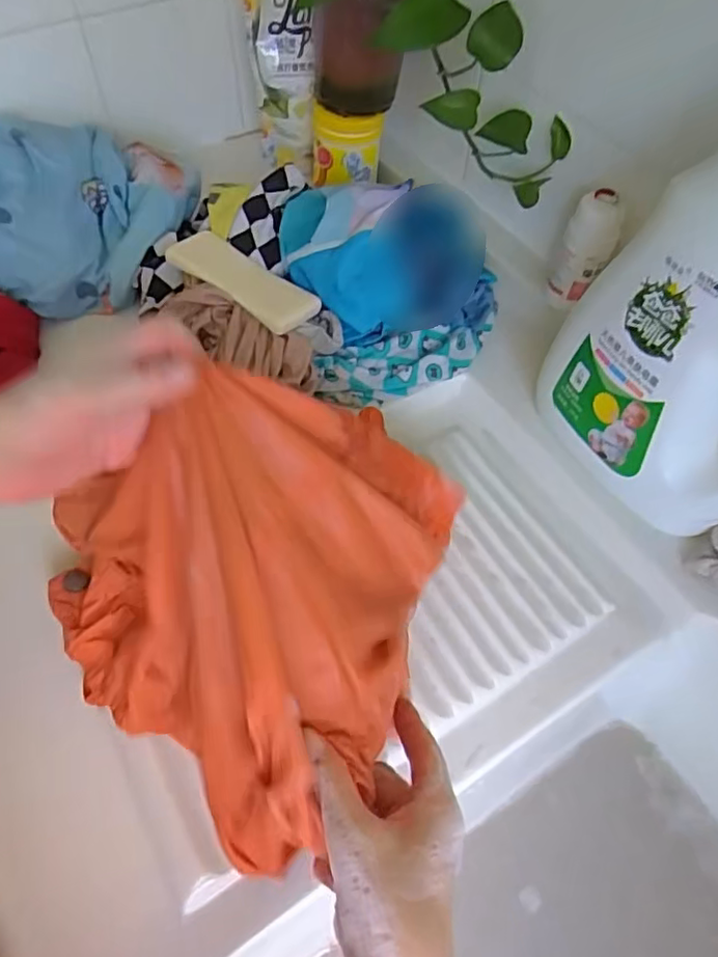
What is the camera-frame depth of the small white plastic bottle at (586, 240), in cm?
53.7
